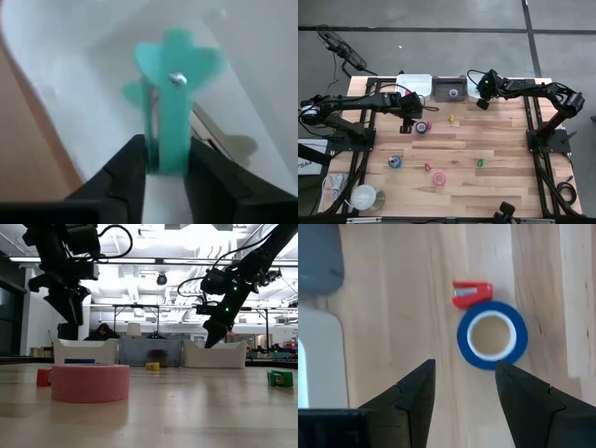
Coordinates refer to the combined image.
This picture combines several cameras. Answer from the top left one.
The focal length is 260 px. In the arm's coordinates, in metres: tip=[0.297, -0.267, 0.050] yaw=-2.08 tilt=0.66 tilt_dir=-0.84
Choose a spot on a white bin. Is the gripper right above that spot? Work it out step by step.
White bin: at (296, 76)
Spot straight below the gripper: (167, 144)
Error right in the image ≈ 0.081 m
Error up in the image ≈ 0.040 m
Image right, in the arm's axes = (cos(yaw), sin(yaw)) = (cos(-2.08), sin(-2.08)) = (-0.487, -0.873)
Image up, in the arm's axes = (-sin(yaw), cos(yaw)) = (0.873, -0.487)
Move = error right * image right + error up * image up = 0.081 * (-0.487, -0.873) + 0.040 * (0.873, -0.487) = (-0.005, -0.090) m
Goal = tip + move = (0.297, -0.267) + (-0.005, -0.090) = (0.292, -0.357) m
Length of the move = sqrt((-0.005)^2 + (-0.090)^2) = 0.090 m
Lined up (within 0.02 m)? 0.090 >= 0.02, so no
